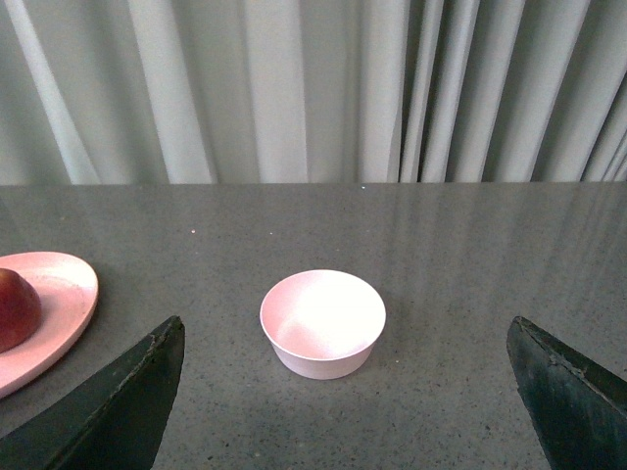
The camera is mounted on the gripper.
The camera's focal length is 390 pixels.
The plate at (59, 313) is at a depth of 42.5 centimetres.
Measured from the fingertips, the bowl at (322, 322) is 33.0 centimetres away.
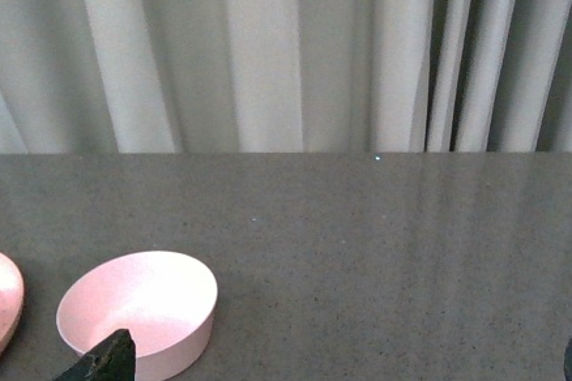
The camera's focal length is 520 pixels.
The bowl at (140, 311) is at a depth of 44.3 centimetres.
